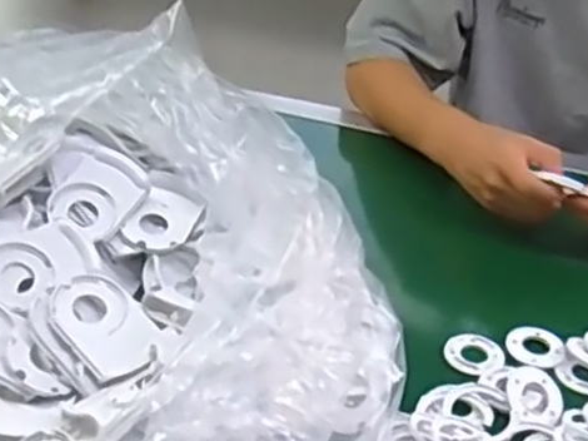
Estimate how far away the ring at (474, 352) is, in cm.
64.7
